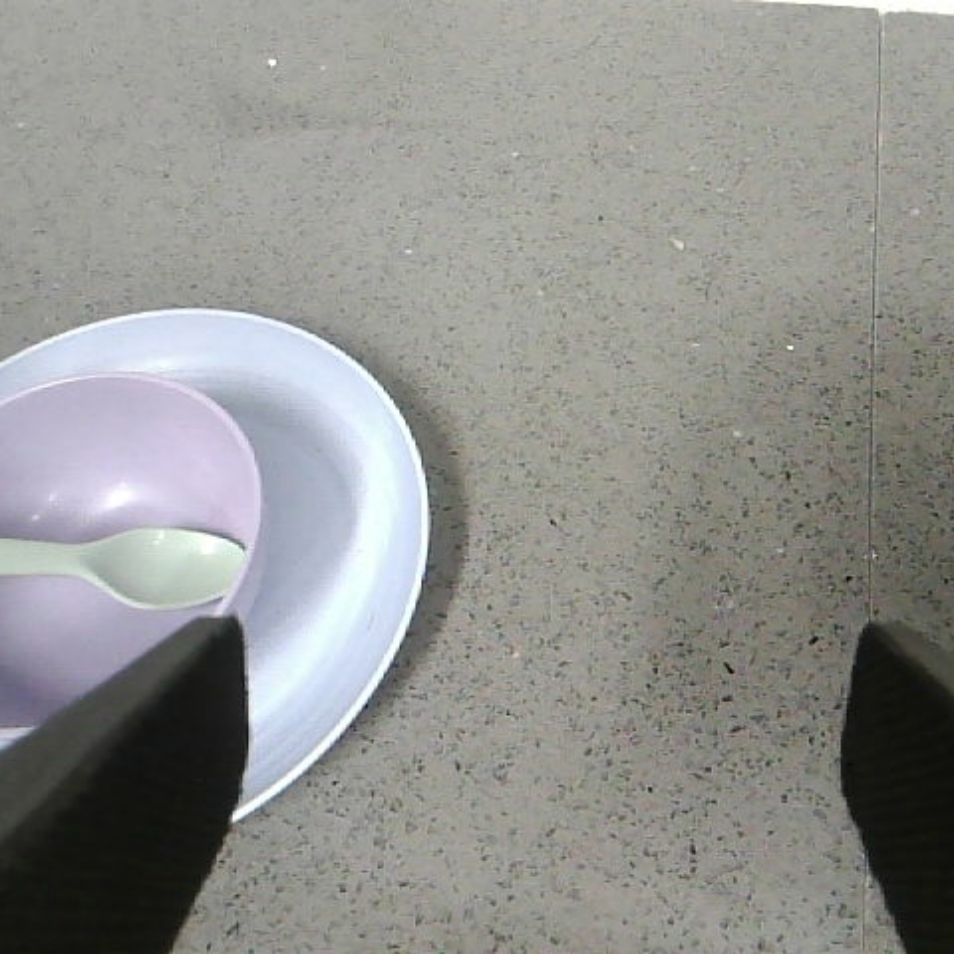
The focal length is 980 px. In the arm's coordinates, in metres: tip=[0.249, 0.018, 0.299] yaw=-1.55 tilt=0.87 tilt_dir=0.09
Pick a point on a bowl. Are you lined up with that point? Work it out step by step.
Bowl: at (94, 456)
Going straight down, the gripper lands at: (592, 879)
Offset right in the image ≈ -0.201 m
Offset up in the image ≈ 0.154 m
Image right, in the arm's axes = (cos(yaw), sin(yaw)) = (cos(-1.55), sin(-1.55)) = (0.021, -1.000)
Image up, in the arm's axes = (-sin(yaw), cos(yaw)) = (1.000, 0.021)
Move = offset right · image right + offset up · image up = -0.201 · (0.021, -1.000) + 0.154 · (1.000, 0.021) = (0.150, 0.204) m
Goal = tip + move = (0.249, 0.018) + (0.150, 0.204) = (0.399, 0.222) m
Distance to move = √(0.150² + 0.204²) = 0.253 m
Lined up (within 0.02 m)? 0.253 ≥ 0.02, so no
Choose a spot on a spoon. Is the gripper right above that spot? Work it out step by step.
Spoon: at (156, 567)
Going straight down, the gripper lands at: (592, 879)
Offset right in the image ≈ -0.162 m
Offset up in the image ≈ 0.103 m
Image right, in the arm's axes = (cos(yaw), sin(yaw)) = (cos(-1.55), sin(-1.55)) = (0.021, -1.000)
Image up, in the arm's axes = (-sin(yaw), cos(yaw)) = (1.000, 0.021)
Move = offset right · image right + offset up · image up = -0.162 · (0.021, -1.000) + 0.103 · (1.000, 0.021) = (0.100, 0.164) m
Goal = tip + move = (0.249, 0.018) + (0.100, 0.164) = (0.349, 0.182) m
Distance to move = √(0.100² + 0.164²) = 0.192 m
Lined up (within 0.02 m)? 0.192 ≥ 0.02, so no
